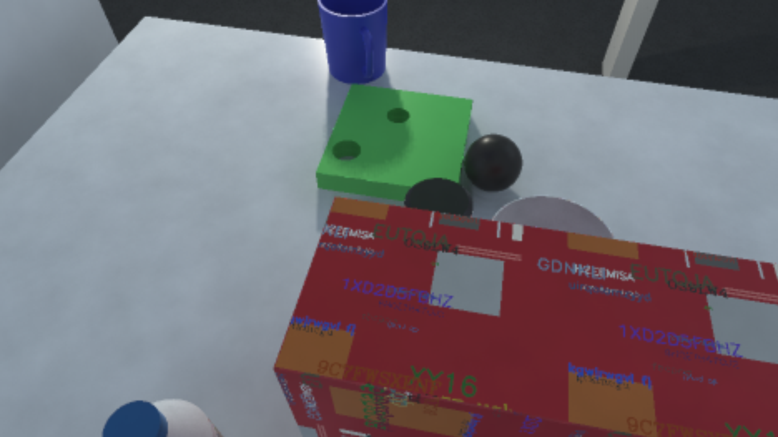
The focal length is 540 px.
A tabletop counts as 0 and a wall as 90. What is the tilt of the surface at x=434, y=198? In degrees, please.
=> 0°
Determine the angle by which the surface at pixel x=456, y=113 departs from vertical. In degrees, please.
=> 90°
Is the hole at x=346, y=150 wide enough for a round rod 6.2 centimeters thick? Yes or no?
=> no
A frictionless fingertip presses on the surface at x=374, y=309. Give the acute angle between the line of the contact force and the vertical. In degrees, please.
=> 0°
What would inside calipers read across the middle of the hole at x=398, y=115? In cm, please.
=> 2.7 centimeters
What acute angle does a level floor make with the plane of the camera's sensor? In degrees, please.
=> 39°
